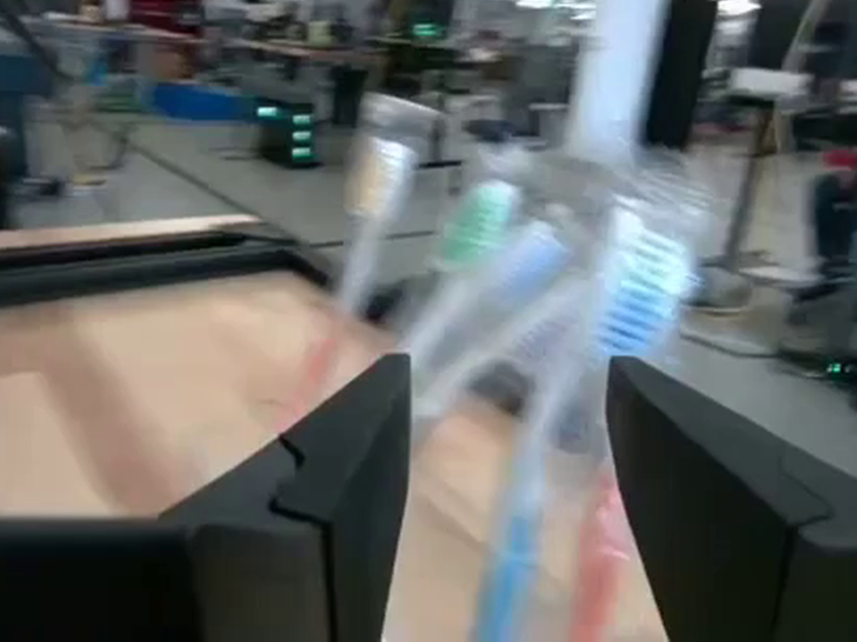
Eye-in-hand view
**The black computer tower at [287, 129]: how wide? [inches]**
15.6 inches

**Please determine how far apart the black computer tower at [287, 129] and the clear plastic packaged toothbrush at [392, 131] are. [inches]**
192.8 inches

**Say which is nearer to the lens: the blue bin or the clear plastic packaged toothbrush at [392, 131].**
the clear plastic packaged toothbrush

